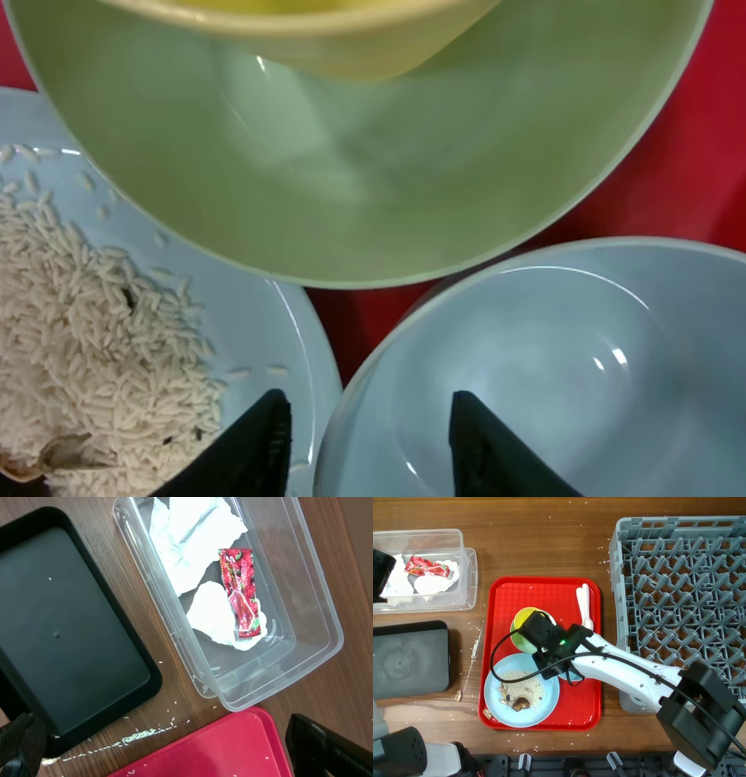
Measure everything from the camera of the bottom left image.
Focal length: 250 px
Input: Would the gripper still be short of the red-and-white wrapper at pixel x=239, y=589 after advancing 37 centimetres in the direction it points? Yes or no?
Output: No
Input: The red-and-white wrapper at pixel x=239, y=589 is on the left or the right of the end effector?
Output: Right
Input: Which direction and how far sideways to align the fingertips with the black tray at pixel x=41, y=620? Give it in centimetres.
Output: Left by 16.7 centimetres
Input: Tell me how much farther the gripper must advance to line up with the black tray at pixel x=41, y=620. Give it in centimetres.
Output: 24.2 centimetres
